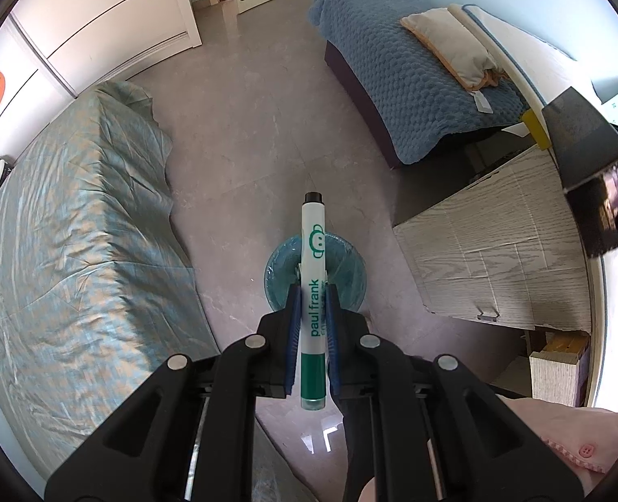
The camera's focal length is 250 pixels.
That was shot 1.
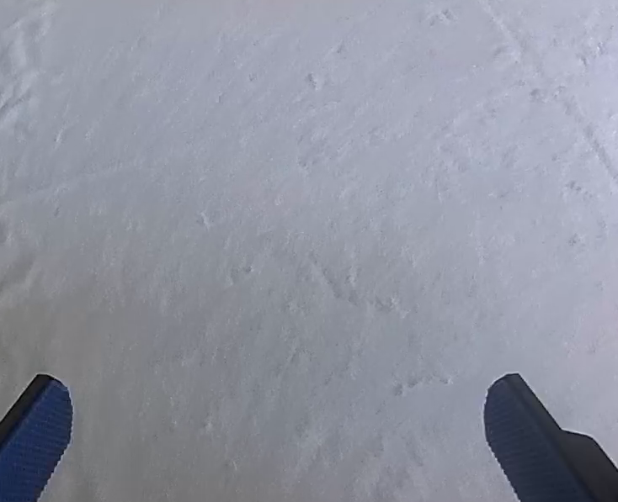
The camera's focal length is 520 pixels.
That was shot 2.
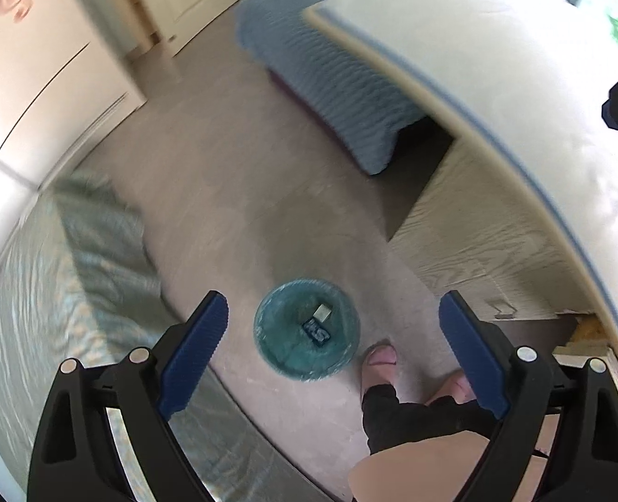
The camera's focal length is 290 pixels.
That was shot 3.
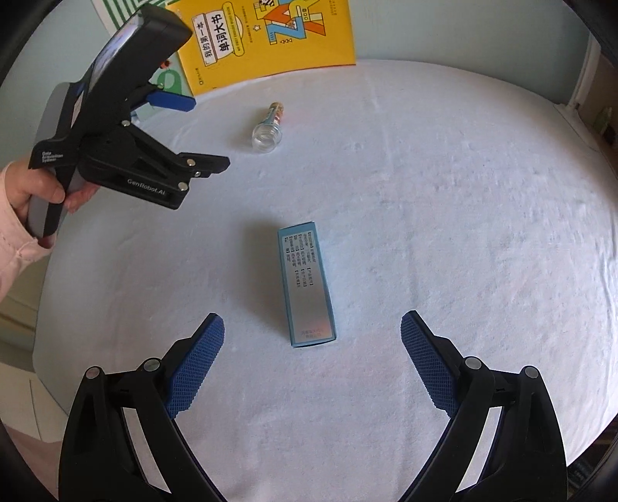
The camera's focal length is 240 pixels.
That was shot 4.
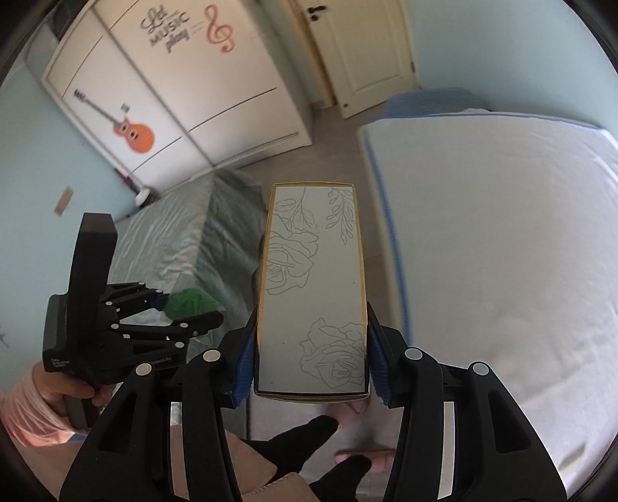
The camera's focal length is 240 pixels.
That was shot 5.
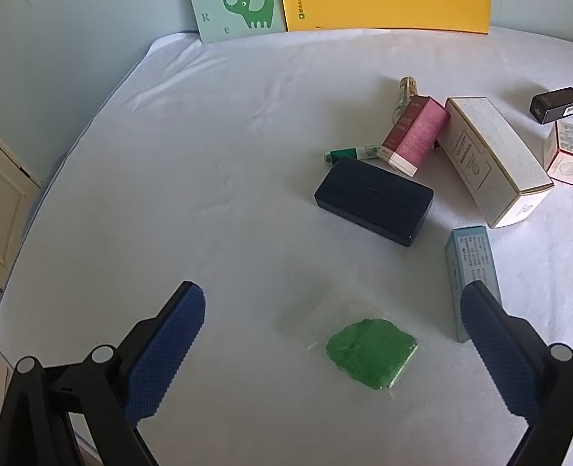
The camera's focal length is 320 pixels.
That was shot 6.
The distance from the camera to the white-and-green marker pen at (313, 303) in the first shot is 0.12 m.
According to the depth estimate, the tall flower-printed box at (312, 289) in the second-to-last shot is 0.10 m from the camera.
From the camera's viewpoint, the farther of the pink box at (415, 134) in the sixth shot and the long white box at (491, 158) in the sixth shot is the pink box.
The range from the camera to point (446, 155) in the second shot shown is 0.25 m.
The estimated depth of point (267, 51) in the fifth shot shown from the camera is 0.99 m.
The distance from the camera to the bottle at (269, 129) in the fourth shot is 0.21 m.
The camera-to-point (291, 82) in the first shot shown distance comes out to 0.92 m.
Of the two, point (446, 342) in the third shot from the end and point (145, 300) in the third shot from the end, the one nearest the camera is point (446, 342) in the third shot from the end.
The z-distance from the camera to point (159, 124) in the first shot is 0.85 m.
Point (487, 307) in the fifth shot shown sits 0.16 m from the camera.
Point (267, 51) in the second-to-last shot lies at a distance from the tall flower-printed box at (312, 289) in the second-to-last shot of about 1.50 m.
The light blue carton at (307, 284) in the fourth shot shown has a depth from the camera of 0.13 m.
